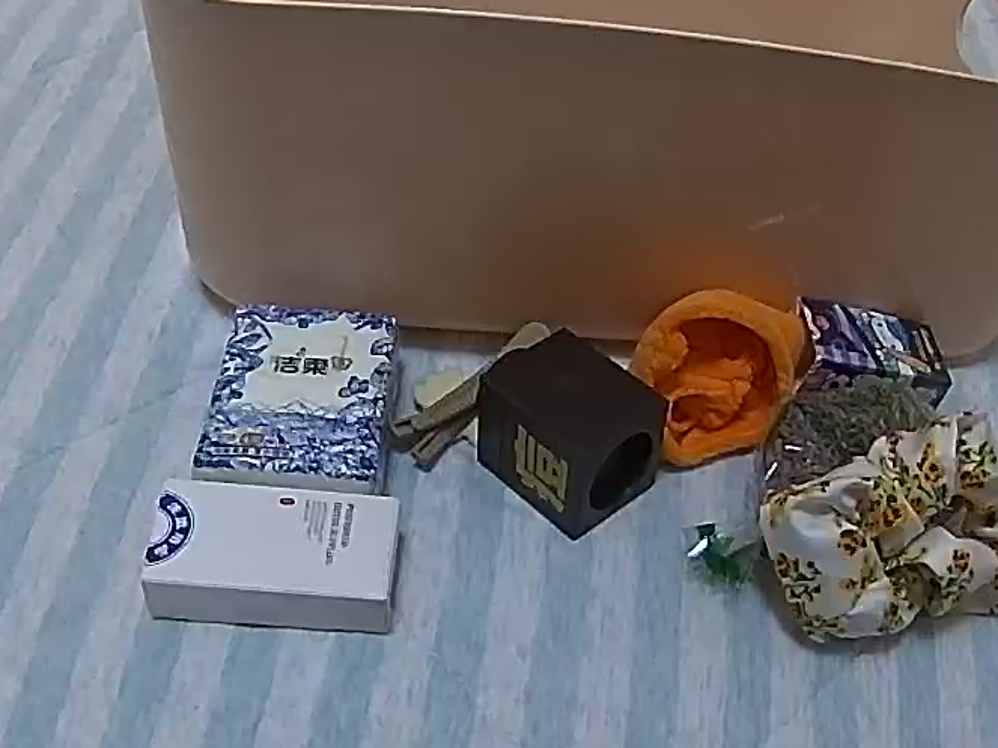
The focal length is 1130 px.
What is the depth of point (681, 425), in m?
0.31
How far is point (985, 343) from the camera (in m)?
0.33
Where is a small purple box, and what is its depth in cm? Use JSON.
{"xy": [872, 348], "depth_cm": 29.8}
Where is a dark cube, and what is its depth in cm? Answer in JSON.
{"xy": [568, 434], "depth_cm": 27.5}
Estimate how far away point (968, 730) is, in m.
0.26
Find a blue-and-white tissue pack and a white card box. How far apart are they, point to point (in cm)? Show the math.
Blue-and-white tissue pack: pixel (295, 396), depth ≈ 29.2 cm
White card box: pixel (274, 554), depth ≈ 26.8 cm
Offset in the image plane ≈ 4.0 cm
Depth offset = 29.2 - 26.8 = 2.4 cm
Straight-line distance = sqrt(offset in the image plane^2 + depth offset^2) = sqrt(4.0^2 + 2.4^2) = 4.7 cm
